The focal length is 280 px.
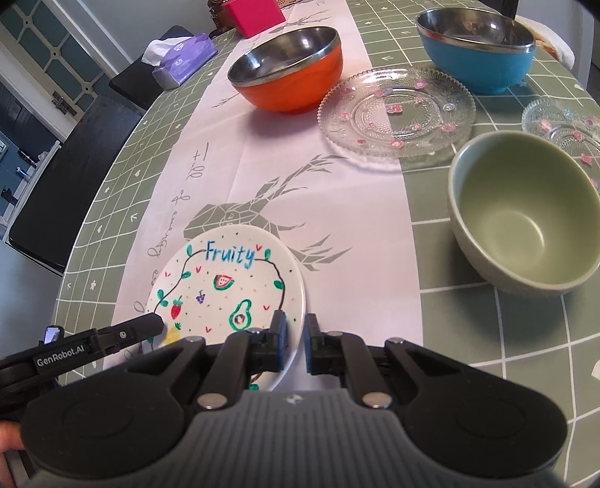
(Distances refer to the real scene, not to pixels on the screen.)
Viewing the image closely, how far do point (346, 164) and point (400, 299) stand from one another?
121 millimetres

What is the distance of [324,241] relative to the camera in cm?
19.4

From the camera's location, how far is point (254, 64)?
0.906ft

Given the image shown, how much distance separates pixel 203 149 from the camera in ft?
1.070

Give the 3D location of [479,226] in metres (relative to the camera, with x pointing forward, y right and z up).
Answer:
(0.148, 0.115, 0.016)

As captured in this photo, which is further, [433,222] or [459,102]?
[459,102]

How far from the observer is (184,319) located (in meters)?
0.190

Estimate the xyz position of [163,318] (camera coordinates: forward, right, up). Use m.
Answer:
(0.197, -0.102, -0.050)

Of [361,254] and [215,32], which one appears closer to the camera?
[361,254]

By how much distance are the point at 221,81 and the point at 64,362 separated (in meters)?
0.504

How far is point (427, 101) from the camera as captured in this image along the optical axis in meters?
0.222

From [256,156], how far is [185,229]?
102 mm

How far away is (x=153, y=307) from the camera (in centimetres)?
20.4

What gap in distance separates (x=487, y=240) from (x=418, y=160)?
8.4 centimetres

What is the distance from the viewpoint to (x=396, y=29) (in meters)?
0.322

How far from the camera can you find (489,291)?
0.135 m

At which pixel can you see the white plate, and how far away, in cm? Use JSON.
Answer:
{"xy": [228, 285], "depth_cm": 18.8}
